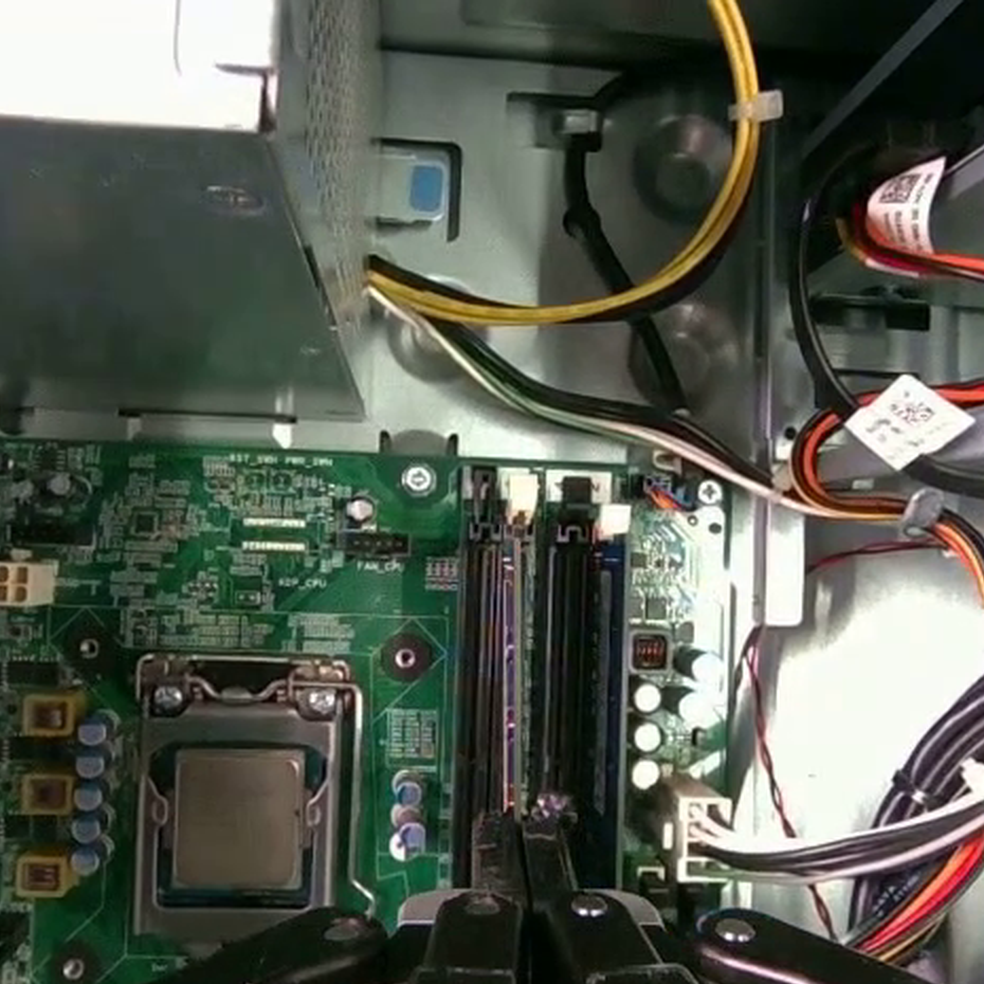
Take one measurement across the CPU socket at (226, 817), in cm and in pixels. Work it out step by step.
True span ~ 4.6 cm
Edge pixels: (140, 815), (337, 820)
Apparent span = sqrt((337 - 140)**2 + (820 - 815)**2) = 197 px
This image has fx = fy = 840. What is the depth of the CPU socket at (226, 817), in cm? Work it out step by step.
Depth = focal length * true span / apparent span = 840 * 4.6 / 197 = 19.6 cm
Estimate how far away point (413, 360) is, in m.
0.22
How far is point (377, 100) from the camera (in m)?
0.20
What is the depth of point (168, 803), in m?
0.19
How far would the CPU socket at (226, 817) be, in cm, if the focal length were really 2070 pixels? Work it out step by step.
Depth = focal length * true span / apparent span = 2070 * 4.6 / 197 = 48.3 cm
